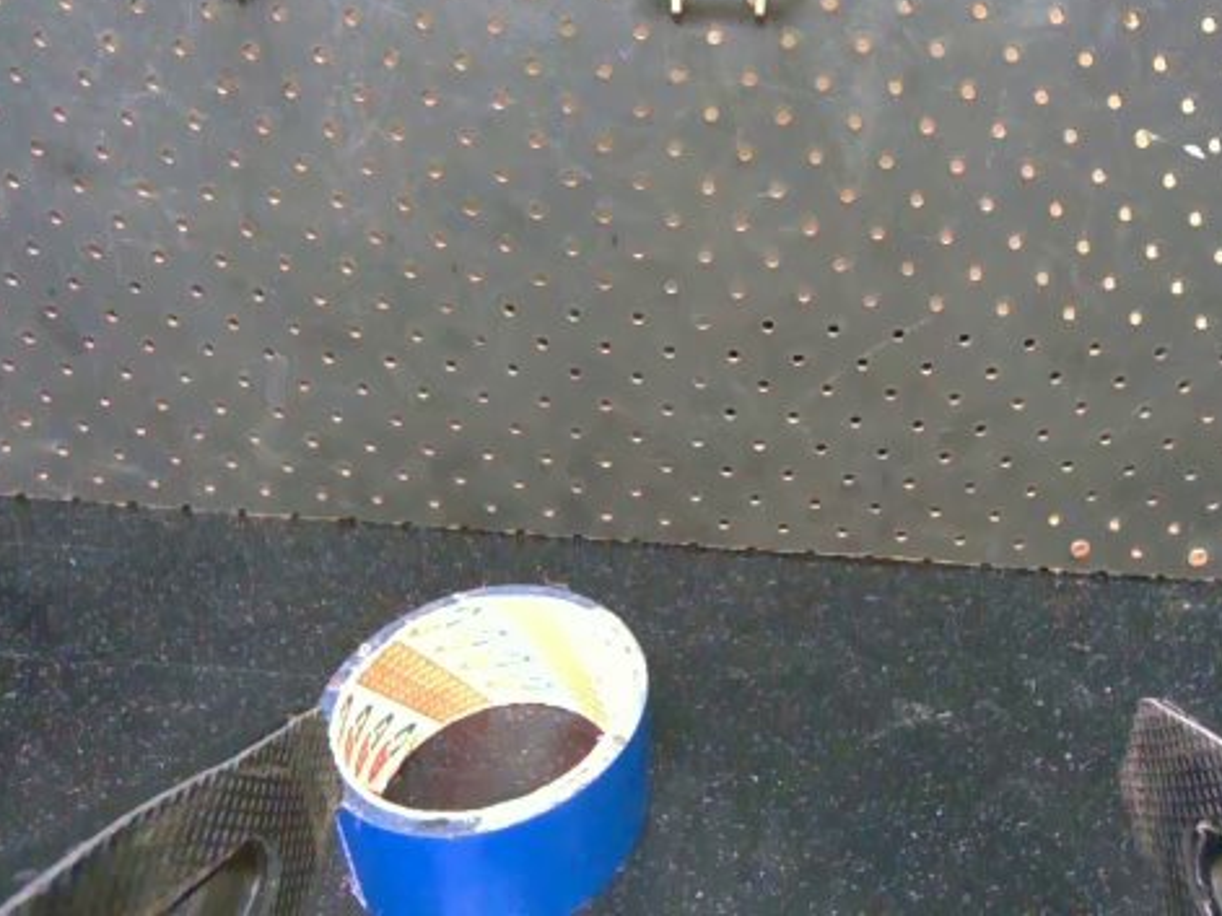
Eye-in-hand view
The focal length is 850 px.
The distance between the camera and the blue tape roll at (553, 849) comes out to 21.3cm.
